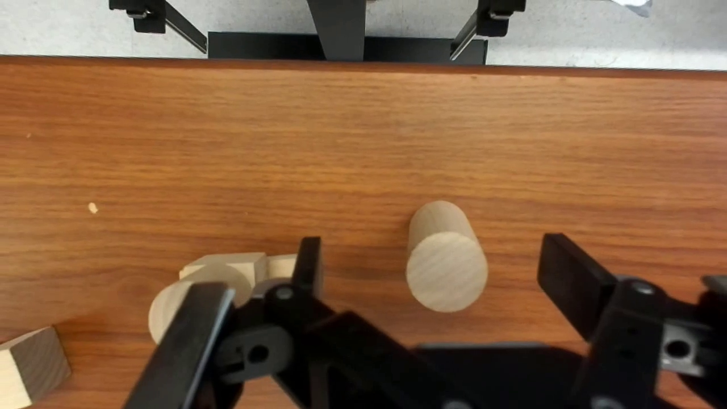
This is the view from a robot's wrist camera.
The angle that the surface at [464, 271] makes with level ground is 5°.
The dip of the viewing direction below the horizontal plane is 84°.
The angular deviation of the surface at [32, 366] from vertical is 1°.
